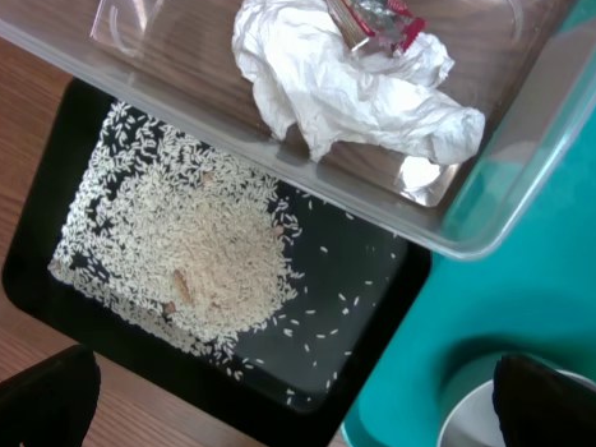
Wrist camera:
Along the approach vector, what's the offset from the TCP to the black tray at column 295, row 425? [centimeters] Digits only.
14.8
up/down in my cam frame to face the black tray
down
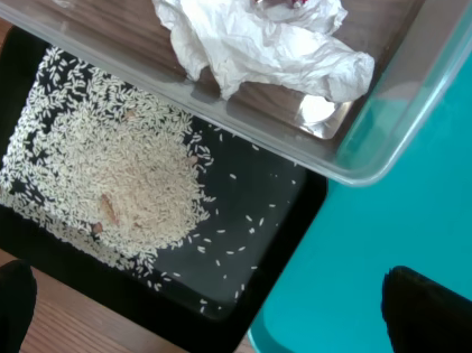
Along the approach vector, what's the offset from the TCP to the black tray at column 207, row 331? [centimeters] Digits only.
14.8
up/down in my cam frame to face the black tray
down
